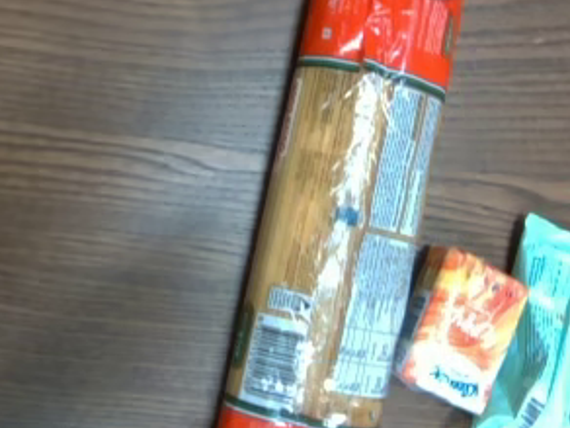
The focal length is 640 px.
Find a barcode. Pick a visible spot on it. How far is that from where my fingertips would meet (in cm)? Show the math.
Where the fingertips would meet: pixel (223, 375), depth ≈ 9.5 cm
Barcode: pixel (272, 374), depth ≈ 31.6 cm
Ahead = object depth − fingertip depth = 31.6 − 9.5 = 22.1 cm
Right of the fingertips ≈ 2.2 cm
Down from the fingertips ≈ 7.7 cm
Distance = √(ahead² + right² + down²) = √(22.1² + 2.2² + 7.7²) = 23.5 cm
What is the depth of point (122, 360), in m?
0.34
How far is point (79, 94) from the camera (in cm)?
34.6
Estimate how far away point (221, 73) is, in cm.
35.7
